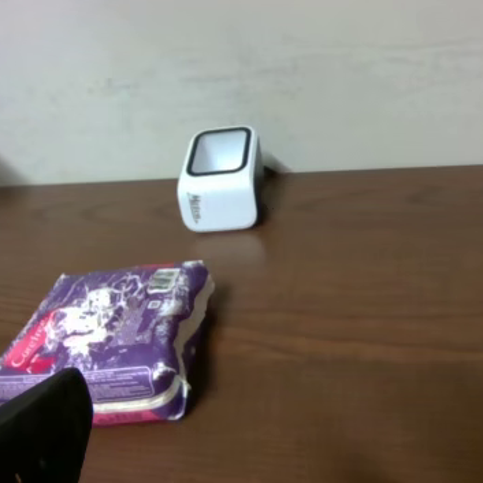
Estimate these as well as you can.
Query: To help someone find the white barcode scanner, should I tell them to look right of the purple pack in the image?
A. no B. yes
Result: B.
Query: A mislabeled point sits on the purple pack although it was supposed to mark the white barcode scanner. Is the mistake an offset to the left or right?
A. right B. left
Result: B.
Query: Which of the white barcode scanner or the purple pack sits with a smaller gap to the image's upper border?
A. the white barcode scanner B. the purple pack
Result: A.
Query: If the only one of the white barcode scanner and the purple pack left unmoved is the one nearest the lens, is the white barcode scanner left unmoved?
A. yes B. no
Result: B.
